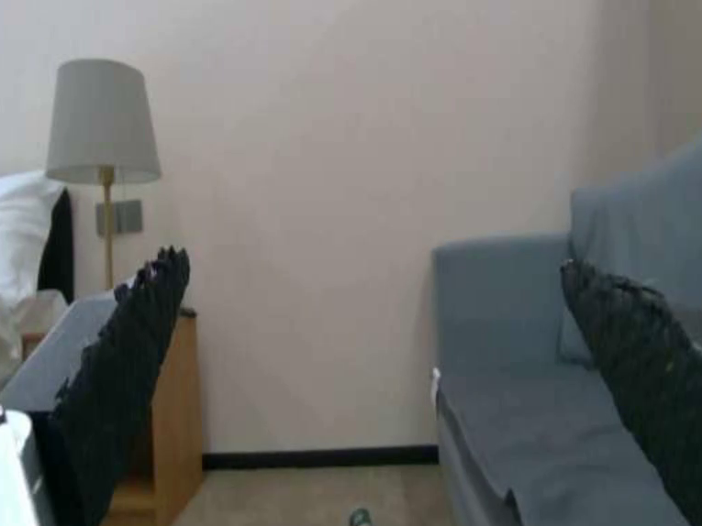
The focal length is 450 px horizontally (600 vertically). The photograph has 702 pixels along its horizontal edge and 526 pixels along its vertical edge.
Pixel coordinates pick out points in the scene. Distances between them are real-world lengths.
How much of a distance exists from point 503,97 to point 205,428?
1375mm

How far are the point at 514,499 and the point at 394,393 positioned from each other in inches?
40.87

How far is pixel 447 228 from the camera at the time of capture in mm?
1582

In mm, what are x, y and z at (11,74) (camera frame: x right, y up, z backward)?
(-1283, 534, -1630)

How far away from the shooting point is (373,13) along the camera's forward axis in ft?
5.177

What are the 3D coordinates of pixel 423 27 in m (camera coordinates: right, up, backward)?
(0.251, 0.618, -1.573)

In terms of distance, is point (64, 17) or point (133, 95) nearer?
point (133, 95)

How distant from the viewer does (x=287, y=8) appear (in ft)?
5.212

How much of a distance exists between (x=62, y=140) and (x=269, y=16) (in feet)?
2.470

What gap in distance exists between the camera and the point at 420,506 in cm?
132.4

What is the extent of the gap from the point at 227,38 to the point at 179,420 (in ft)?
3.313

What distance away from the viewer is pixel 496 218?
61.85 inches

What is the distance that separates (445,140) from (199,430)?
1.138 metres

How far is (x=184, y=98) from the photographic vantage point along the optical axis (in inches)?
63.55

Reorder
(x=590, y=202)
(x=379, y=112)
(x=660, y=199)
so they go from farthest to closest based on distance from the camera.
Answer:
1. (x=379, y=112)
2. (x=590, y=202)
3. (x=660, y=199)

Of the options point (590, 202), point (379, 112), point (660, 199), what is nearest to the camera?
point (660, 199)

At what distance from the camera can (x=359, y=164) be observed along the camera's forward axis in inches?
62.92

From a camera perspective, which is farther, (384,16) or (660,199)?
(384,16)

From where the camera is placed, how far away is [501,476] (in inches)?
24.58

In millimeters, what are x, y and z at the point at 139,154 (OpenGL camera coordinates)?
(-637, 245, -1313)

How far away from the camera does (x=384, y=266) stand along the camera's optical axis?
1.593 metres

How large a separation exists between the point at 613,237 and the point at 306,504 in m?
1.031

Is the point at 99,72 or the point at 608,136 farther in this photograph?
the point at 608,136
